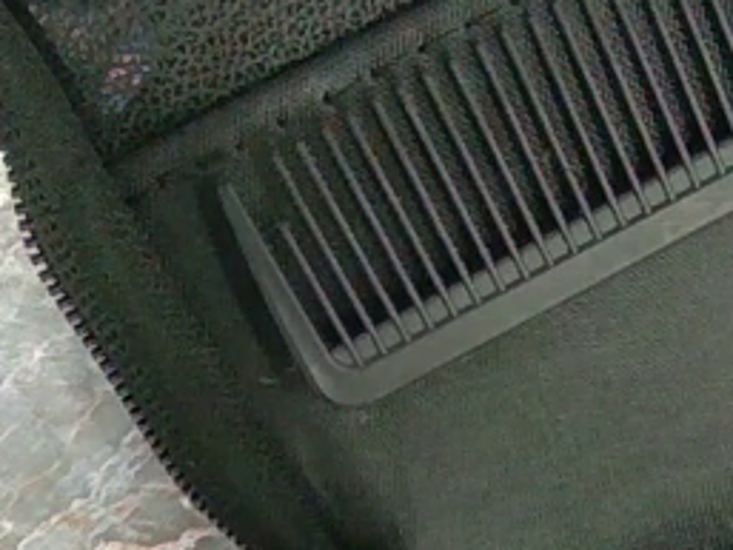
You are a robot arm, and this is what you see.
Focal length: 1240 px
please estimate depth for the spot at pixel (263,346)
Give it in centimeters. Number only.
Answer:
13.5
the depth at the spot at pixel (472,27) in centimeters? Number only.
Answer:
12.5
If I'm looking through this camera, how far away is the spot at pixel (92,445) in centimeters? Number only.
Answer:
14.4
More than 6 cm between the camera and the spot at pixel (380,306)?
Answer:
yes
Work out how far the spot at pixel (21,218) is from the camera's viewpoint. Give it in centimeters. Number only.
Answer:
12.5
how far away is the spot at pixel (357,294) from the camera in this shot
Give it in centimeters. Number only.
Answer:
13.2
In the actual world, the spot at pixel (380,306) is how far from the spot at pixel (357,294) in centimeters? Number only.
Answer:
0.3
